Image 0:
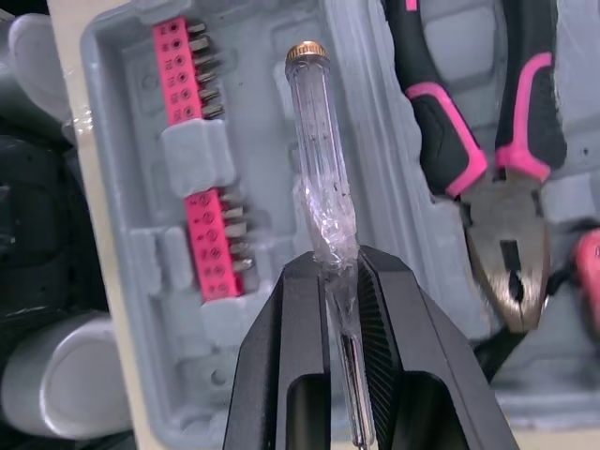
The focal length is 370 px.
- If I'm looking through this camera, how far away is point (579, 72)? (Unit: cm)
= 13.4
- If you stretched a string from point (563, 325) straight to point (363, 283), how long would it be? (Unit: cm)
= 10.0
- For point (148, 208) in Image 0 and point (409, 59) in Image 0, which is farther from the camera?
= point (148, 208) in Image 0
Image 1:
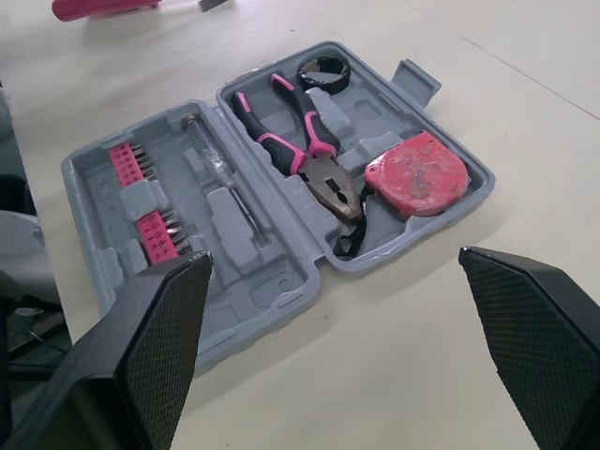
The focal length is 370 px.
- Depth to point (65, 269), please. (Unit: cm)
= 24.8
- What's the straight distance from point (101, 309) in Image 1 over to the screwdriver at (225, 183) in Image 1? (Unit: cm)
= 10.9
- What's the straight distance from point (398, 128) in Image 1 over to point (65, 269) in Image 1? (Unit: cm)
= 25.4
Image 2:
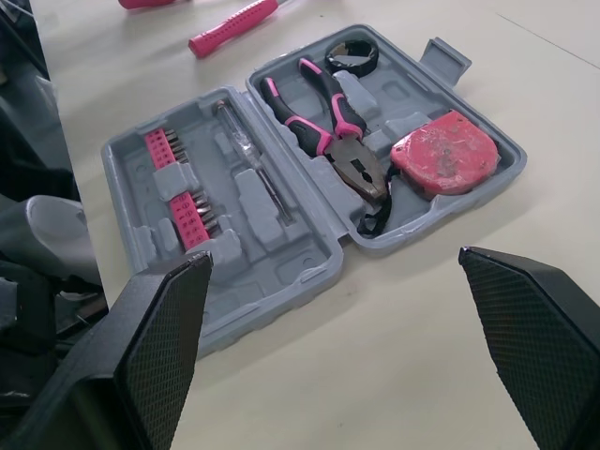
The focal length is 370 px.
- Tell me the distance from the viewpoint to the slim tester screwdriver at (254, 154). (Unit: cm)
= 27.1
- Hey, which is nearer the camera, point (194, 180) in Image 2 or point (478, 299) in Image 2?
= point (478, 299) in Image 2
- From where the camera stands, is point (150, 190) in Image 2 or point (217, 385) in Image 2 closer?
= point (217, 385) in Image 2
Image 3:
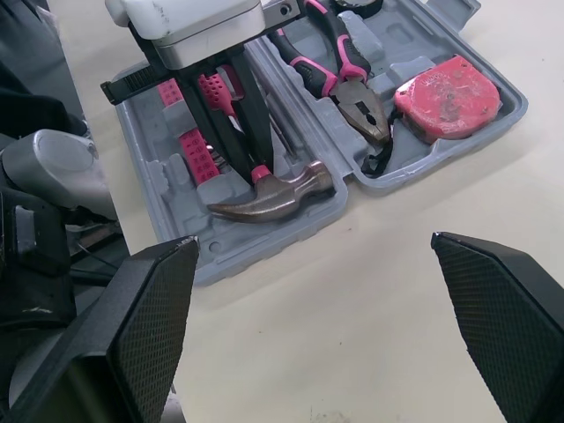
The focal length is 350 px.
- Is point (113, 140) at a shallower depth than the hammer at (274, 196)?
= no
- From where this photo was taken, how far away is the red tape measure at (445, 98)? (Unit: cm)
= 22.7
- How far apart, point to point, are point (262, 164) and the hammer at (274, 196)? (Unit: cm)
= 2.2
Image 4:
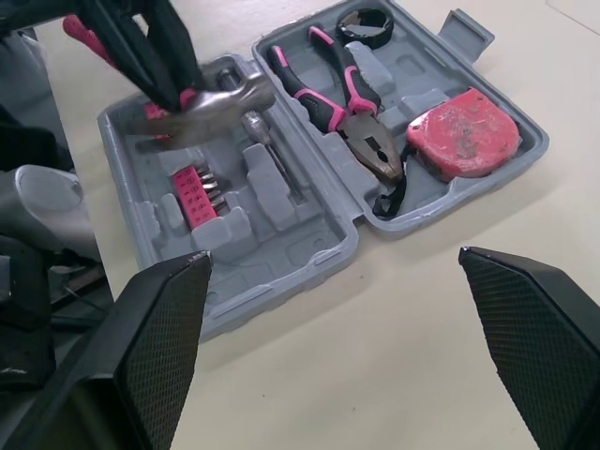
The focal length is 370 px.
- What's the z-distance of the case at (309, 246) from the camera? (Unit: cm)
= 21.5
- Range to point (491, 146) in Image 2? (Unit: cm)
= 22.8
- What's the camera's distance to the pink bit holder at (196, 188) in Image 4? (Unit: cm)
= 23.5
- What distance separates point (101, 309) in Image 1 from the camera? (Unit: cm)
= 21.0
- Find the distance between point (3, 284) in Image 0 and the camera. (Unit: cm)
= 24.0
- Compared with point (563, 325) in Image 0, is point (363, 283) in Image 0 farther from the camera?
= no
